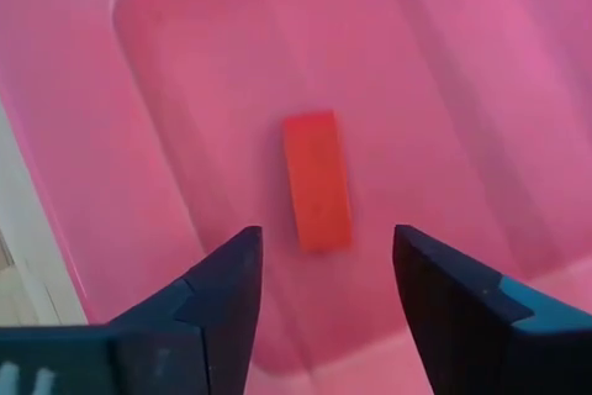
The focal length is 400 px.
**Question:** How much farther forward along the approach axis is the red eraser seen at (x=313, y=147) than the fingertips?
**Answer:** roughly 4.5 centimetres

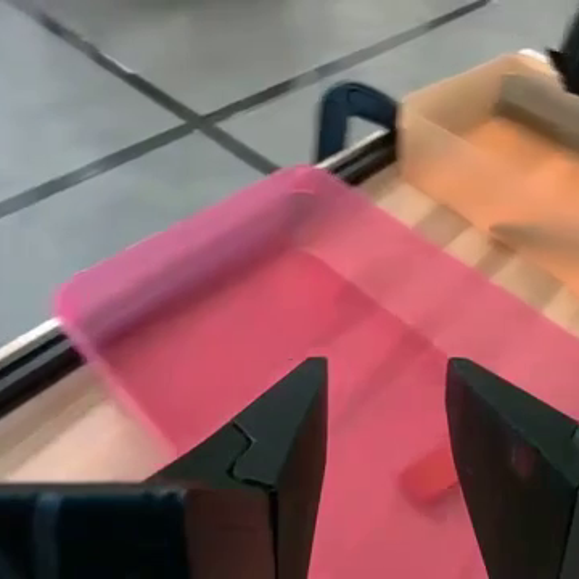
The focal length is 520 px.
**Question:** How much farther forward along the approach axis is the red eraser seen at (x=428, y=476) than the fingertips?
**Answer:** roughly 13.0 centimetres

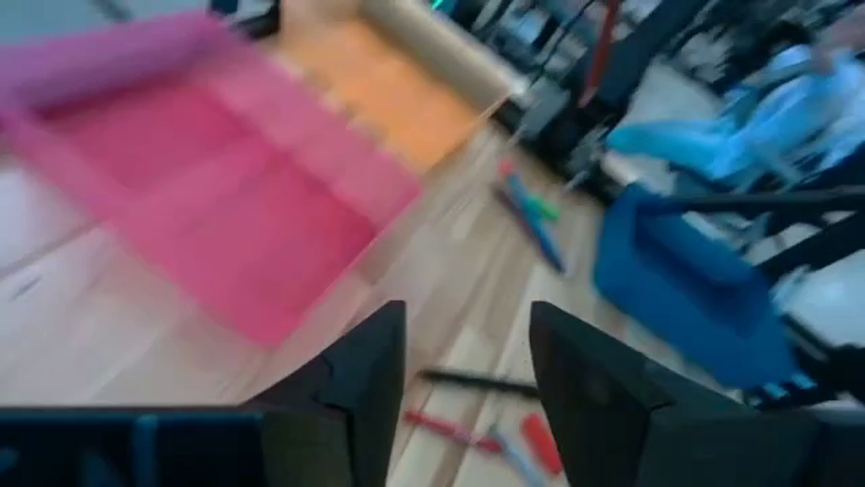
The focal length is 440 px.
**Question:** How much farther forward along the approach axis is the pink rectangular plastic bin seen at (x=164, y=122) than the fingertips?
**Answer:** roughly 28.6 centimetres

